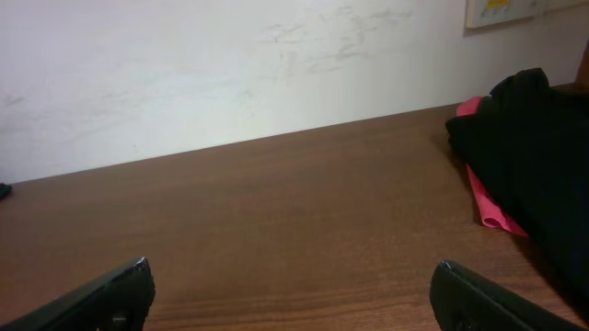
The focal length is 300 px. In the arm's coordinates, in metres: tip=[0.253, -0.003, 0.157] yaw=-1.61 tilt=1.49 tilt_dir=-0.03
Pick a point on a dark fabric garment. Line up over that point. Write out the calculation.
Dark fabric garment: at (520, 142)
Spot straight below the gripper: below the image
Error right in the image ≈ 0.265 m
Error up in the image ≈ 0.272 m
Image right, in the arm's axes = (cos(yaw), sin(yaw)) = (cos(-1.61), sin(-1.61)) = (-0.039, -0.999)
Image up, in the arm's axes = (-sin(yaw), cos(yaw)) = (0.999, -0.039)
Move = error right × image right + error up × image up = 0.265 × (-0.039, -0.999) + 0.272 × (0.999, -0.039) = (0.261, -0.275) m
Goal = tip + move = (0.253, -0.003) + (0.261, -0.275) = (0.514, -0.278) m
Distance to move = √(0.261² + (-0.275)²) = 0.379 m
Lined up before the move (within 0.02 m)? 0.379 ≥ 0.02, so no
